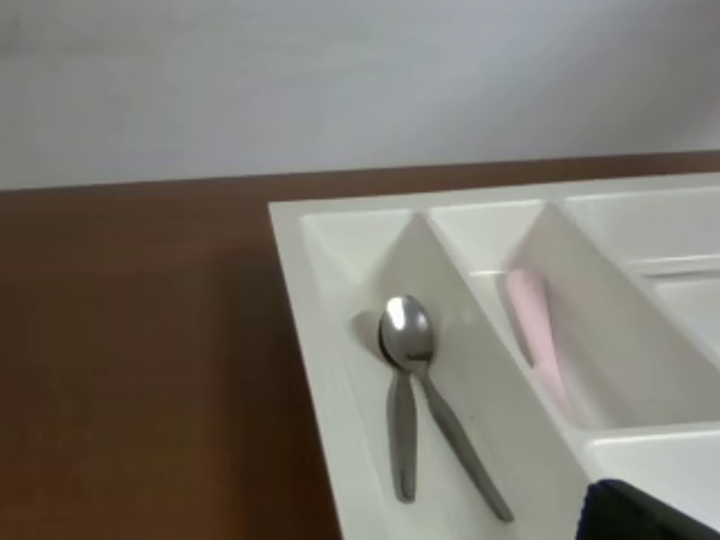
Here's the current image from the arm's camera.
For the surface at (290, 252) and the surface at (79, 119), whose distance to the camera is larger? The surface at (79, 119), by depth.
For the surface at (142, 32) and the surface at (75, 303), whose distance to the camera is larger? The surface at (142, 32), by depth.
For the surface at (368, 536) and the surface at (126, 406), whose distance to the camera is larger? The surface at (126, 406), by depth.
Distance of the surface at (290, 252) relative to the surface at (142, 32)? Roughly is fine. roughly 256 mm
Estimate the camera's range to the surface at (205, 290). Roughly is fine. The surface at (205, 290) sits about 458 mm away.
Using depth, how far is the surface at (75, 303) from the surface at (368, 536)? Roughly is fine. It's about 275 mm.
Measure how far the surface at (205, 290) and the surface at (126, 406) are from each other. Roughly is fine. Around 115 mm, point to point.
